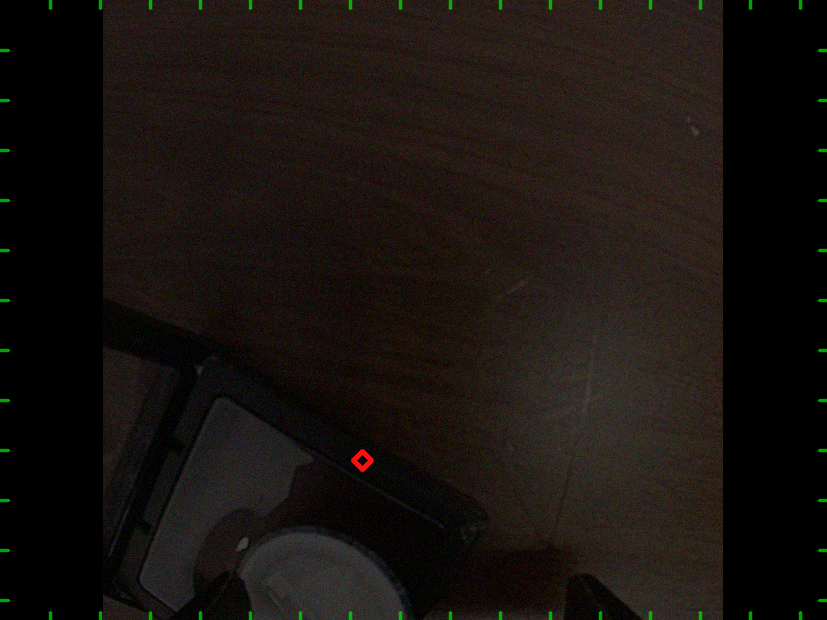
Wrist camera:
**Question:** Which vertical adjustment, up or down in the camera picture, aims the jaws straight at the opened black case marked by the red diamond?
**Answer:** up

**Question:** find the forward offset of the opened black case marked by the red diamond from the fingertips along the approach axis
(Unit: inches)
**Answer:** 0.6 in

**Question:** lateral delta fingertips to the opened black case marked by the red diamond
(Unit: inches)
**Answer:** left: 0.4 in

